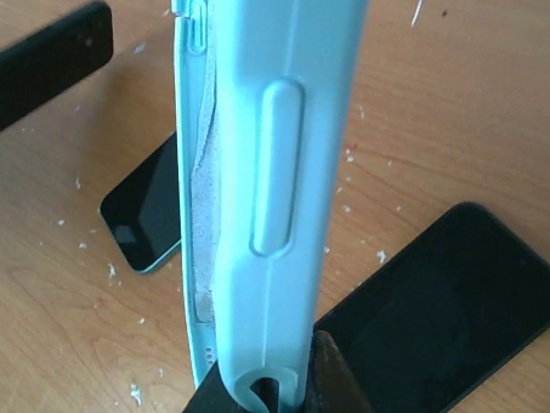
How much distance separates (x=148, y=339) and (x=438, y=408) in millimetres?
169

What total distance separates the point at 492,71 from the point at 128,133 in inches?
9.97

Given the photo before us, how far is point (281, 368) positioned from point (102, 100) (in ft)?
1.163

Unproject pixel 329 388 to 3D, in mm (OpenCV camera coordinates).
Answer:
(8, 27, 72)

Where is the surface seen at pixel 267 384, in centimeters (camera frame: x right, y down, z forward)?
(-0.1, 2.6, 7.2)

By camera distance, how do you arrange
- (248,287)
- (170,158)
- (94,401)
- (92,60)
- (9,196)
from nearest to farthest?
(248,287) < (94,401) < (170,158) < (92,60) < (9,196)

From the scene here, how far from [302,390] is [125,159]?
303 millimetres

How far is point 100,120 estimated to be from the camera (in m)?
0.370

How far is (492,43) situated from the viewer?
0.284 metres

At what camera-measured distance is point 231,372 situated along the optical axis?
0.222 feet

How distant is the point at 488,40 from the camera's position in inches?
11.22

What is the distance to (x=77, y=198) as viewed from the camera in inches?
13.78

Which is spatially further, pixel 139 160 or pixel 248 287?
pixel 139 160

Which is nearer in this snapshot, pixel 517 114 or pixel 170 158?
pixel 517 114

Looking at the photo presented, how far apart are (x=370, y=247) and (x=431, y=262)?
1.36 inches

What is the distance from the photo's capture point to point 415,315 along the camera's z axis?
0.791ft

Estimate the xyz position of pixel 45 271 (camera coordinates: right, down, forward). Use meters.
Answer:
(-0.163, 0.046, 0.337)

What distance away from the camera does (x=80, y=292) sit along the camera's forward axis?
0.321 meters

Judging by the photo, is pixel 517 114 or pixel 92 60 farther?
pixel 92 60

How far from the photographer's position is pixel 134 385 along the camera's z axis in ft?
0.936

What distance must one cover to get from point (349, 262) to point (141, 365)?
0.456 ft

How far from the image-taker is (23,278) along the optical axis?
1.120 ft

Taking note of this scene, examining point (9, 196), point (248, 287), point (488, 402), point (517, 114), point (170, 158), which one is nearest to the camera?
point (248, 287)
